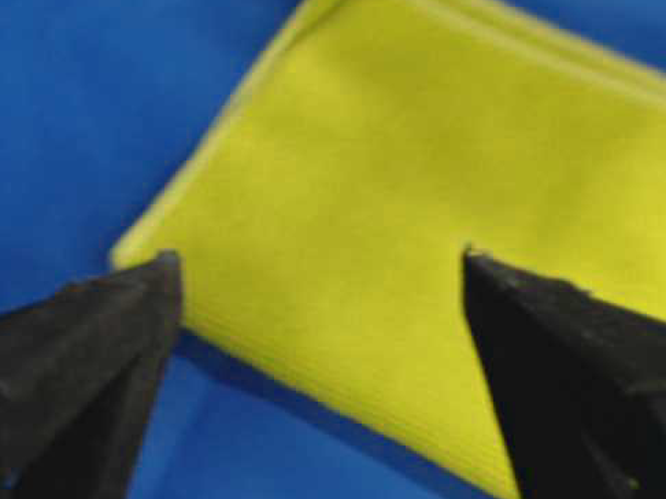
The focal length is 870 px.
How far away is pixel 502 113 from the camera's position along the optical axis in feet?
0.96

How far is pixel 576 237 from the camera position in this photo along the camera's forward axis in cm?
26.7

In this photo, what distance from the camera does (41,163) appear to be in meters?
0.27

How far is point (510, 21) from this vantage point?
1.027 ft

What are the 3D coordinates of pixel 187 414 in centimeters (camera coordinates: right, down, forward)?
(-4.0, 4.5, 23.8)

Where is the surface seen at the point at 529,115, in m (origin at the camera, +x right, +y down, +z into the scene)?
(0.065, -0.044, 0.292)

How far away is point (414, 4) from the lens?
1.024 feet

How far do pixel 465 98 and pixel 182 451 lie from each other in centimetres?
14.8

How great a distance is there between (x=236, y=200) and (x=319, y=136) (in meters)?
0.04

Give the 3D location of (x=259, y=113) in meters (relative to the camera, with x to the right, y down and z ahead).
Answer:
(-0.024, -0.045, 0.286)

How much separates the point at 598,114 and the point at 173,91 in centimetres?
14.1

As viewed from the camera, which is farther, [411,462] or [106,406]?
[411,462]

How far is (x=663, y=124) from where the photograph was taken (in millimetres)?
289

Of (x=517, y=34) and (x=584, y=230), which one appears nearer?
(x=584, y=230)

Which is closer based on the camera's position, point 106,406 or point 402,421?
point 106,406

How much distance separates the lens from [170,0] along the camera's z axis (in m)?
0.31

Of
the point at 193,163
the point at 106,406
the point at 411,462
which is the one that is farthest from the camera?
the point at 193,163

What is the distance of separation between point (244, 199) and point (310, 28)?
7.4cm

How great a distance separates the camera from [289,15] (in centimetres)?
30.8

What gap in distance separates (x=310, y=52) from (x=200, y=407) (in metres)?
0.13

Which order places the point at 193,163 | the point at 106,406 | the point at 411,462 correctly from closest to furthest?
1. the point at 106,406
2. the point at 411,462
3. the point at 193,163

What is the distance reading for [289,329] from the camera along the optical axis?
0.25 metres

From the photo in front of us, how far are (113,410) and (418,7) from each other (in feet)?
0.74
